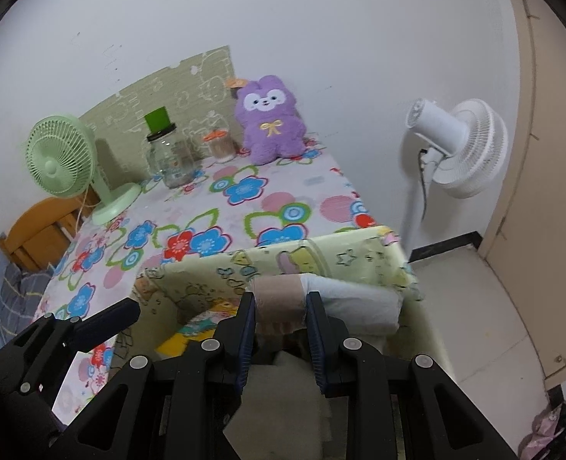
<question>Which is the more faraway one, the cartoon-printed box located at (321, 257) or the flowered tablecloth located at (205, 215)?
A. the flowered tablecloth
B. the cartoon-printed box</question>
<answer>A</answer>
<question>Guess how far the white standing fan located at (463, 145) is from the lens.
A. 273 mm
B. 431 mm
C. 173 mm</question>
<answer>B</answer>
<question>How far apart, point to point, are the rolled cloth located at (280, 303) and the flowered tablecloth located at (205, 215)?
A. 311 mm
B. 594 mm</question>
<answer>A</answer>
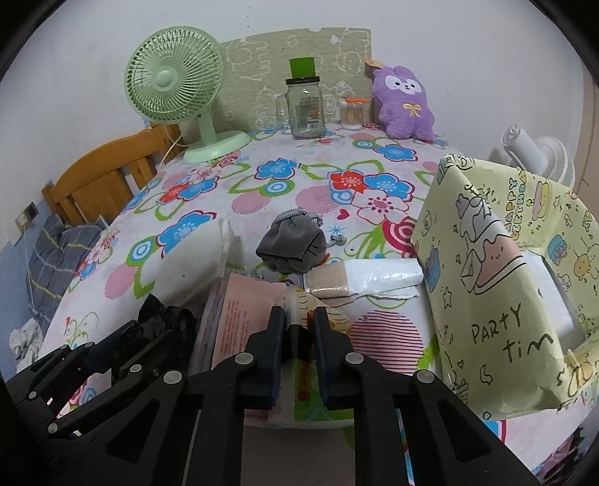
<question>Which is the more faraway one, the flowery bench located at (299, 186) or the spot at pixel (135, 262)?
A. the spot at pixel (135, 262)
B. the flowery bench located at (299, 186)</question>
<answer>B</answer>
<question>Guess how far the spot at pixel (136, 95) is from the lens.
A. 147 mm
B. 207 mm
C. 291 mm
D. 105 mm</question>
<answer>C</answer>
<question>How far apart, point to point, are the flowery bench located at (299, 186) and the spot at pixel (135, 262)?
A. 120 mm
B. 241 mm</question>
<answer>B</answer>
